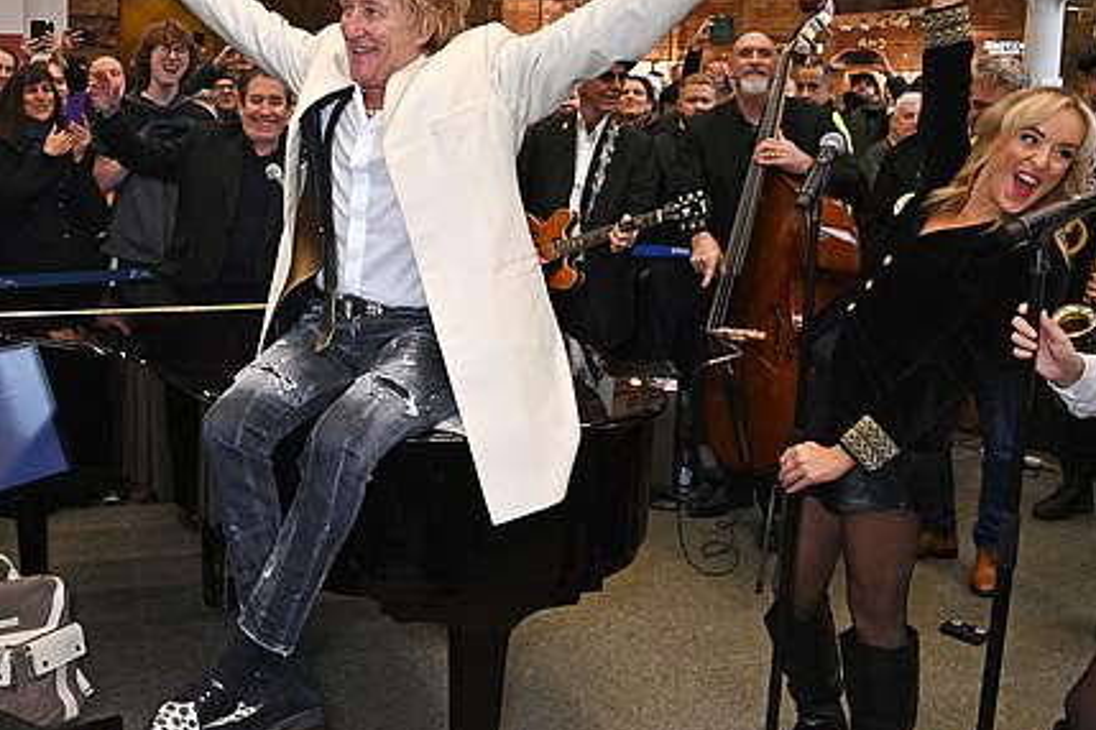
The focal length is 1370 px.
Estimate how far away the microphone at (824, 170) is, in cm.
317.6
